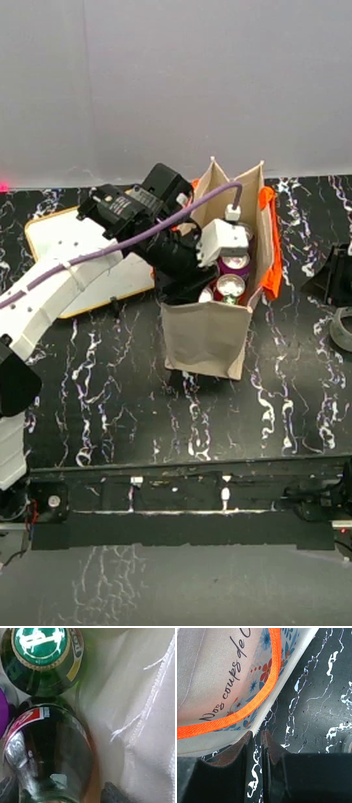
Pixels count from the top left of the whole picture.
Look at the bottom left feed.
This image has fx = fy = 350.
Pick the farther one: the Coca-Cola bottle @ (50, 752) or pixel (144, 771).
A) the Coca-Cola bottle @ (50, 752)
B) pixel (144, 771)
A) the Coca-Cola bottle @ (50, 752)
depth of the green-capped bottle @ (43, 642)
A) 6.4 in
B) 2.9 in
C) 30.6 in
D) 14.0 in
A) 6.4 in
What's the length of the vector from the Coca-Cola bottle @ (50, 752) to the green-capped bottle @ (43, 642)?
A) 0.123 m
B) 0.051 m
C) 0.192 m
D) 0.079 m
B) 0.051 m
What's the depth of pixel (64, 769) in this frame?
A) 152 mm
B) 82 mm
A) 152 mm
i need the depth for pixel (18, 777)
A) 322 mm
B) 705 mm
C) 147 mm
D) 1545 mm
C) 147 mm
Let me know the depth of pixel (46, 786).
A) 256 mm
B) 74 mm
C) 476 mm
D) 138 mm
D) 138 mm
